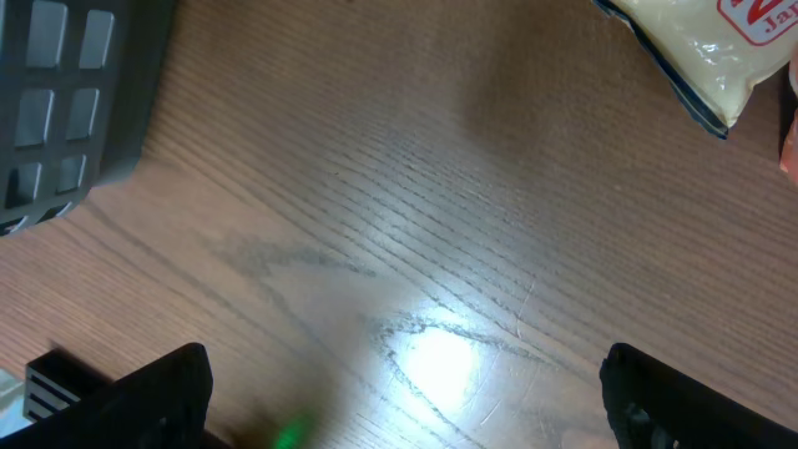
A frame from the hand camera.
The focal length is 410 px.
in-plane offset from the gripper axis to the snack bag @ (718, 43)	10.4 cm to the right, then 6.8 cm up
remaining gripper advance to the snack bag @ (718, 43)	7.2 cm
